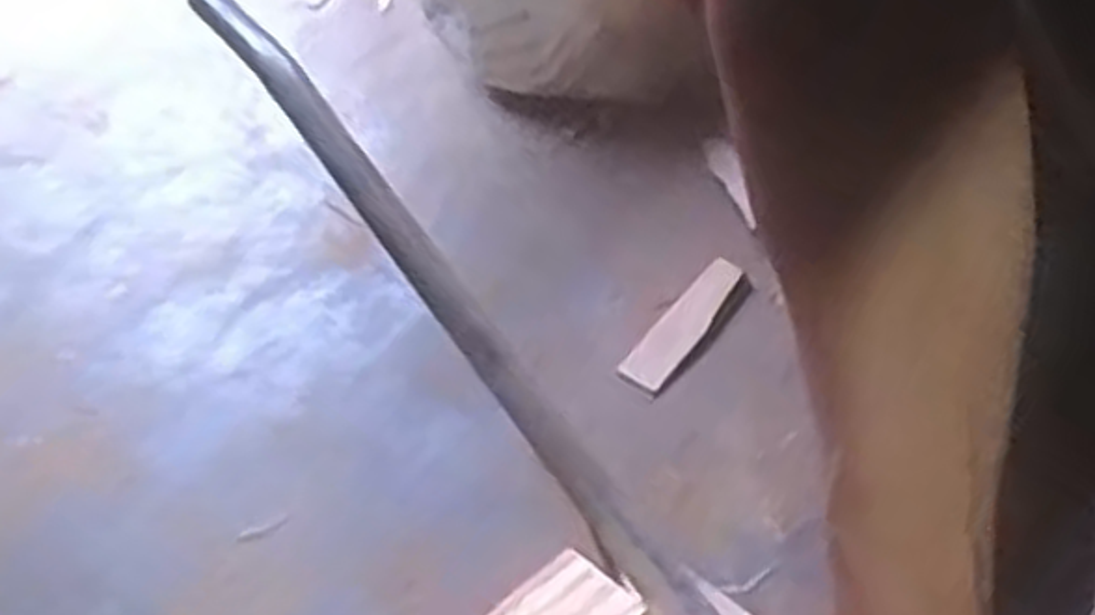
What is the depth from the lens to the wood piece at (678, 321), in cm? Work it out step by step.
Opposite edges: (741, 268), (633, 385)
Physical span across the view ≈ 18.1 cm
Span in the image = √((741 − 633)² + (385 − 268)²) = 159 px
Focal length ≈ 1330 px
Depth = focal length × physical span / span in the image = 1330 × 18.1 / 159 = 151.4 cm
